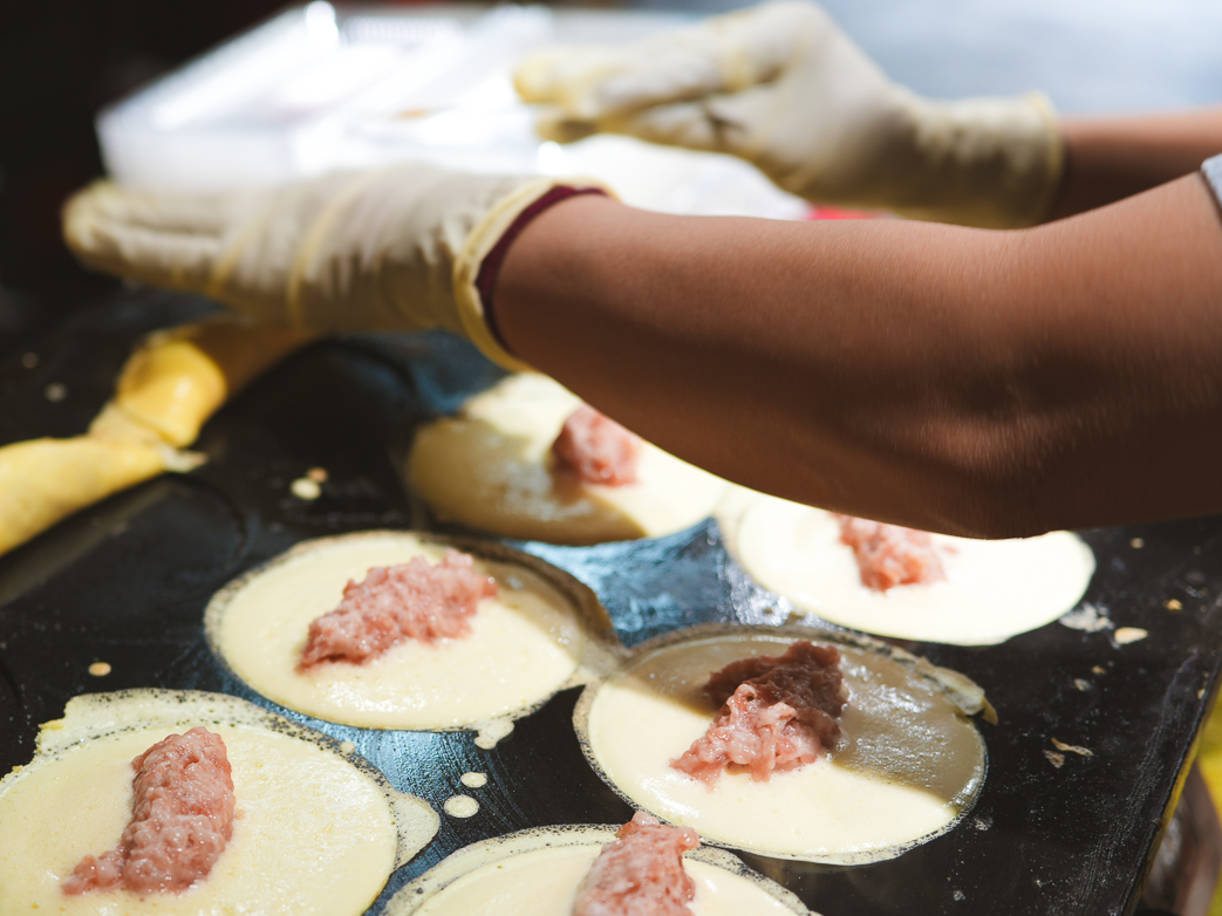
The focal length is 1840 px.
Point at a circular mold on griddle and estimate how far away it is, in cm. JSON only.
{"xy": [247, 888], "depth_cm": 43.1}
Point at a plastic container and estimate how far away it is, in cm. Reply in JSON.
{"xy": [403, 109], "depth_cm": 73.3}
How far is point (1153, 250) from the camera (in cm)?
39.8
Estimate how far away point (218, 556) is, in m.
0.544
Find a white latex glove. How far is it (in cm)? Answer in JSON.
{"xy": [807, 116], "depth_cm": 64.7}
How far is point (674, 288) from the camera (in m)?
0.470
